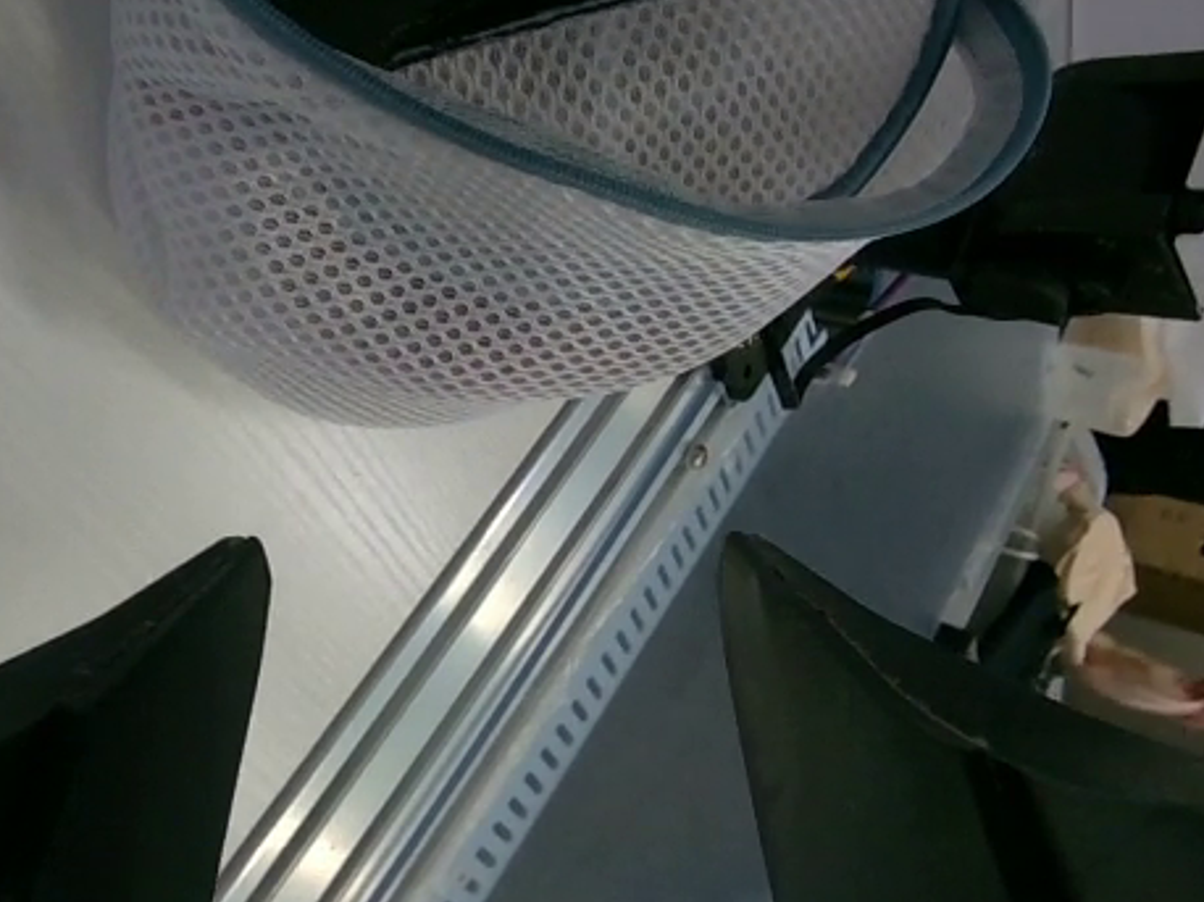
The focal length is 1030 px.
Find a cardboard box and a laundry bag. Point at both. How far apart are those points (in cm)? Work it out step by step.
Cardboard box: at (1194, 556), depth ~ 341.7 cm
Laundry bag: at (577, 203), depth ~ 16.7 cm
Gap in the image plane ~ 243.0 cm
Depth gap = 341.7 - 16.7 = 325.0 cm
Distance = sqrt(gap in the image plane**2 + depth gap**2) = sqrt(243.0**2 + 325.0**2) = 405.8 cm
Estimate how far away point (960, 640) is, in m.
0.777
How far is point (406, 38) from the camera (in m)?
0.173
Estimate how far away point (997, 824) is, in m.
0.064
